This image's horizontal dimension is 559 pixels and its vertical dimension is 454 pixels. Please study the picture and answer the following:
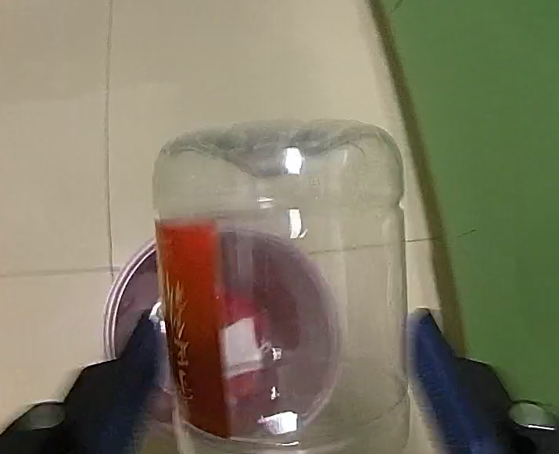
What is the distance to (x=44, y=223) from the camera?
0.58 m

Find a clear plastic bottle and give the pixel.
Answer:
[282, 299]

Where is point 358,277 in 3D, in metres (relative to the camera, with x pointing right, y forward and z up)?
(0.015, 0.090, -0.010)

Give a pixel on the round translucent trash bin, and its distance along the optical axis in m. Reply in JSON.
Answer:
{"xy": [125, 299], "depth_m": 0.398}

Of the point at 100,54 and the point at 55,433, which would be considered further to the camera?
the point at 100,54

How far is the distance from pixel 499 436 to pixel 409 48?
72.4 centimetres

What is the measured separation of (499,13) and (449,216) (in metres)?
0.29

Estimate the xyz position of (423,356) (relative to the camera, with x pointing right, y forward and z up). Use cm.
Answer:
(3.0, 9.6, -2.8)

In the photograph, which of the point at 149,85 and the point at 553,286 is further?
the point at 149,85

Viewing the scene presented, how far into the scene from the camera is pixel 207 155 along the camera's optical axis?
8.8cm

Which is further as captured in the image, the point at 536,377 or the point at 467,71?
the point at 467,71

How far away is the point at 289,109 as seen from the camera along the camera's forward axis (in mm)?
711

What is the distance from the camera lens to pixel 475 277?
60.2 centimetres

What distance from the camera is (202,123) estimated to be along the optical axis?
669 mm

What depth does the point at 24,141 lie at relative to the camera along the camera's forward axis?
0.60 meters

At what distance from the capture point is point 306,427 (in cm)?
8.4

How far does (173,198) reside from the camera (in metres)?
0.09

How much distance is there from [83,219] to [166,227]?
550mm

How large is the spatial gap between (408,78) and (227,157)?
70.4cm
